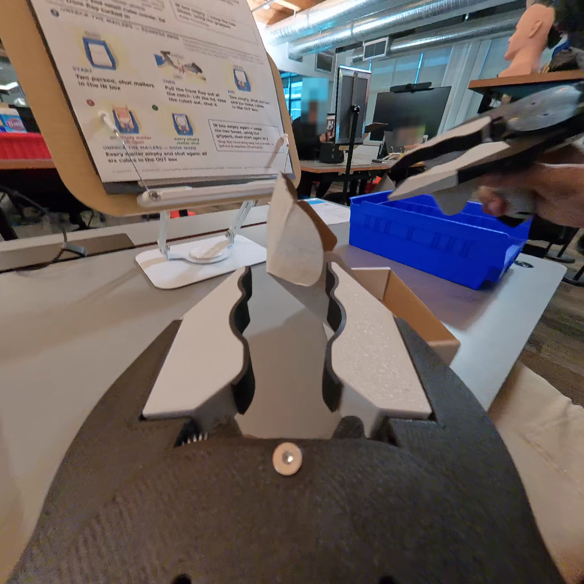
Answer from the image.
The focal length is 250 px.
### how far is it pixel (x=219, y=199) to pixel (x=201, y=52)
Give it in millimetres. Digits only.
194

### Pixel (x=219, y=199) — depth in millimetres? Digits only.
356

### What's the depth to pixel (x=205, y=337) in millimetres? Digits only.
85

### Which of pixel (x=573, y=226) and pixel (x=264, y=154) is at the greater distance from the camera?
pixel (x=264, y=154)

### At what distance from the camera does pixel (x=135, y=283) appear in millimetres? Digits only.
389

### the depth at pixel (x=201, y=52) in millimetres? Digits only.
334

